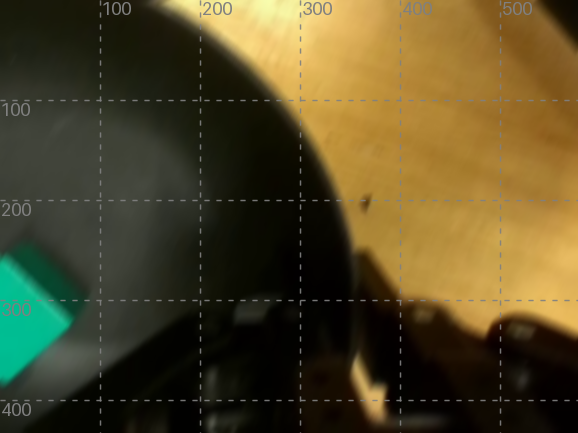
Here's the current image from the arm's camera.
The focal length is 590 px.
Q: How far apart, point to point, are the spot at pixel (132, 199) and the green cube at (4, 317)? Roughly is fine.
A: 5 cm
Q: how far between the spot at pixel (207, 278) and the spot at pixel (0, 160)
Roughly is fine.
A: 8 cm
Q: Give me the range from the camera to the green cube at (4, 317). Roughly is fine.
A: 17 cm
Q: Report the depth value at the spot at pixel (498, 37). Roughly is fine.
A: 20 cm
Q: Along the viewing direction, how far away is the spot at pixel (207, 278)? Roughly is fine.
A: 19 cm
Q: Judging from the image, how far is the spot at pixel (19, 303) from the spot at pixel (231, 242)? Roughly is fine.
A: 7 cm
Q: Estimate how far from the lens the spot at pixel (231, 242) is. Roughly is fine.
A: 19 cm
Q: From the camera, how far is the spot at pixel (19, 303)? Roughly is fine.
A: 17 cm
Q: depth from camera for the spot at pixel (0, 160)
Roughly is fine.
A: 18 cm
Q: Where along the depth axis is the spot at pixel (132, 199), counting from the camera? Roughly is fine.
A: 19 cm
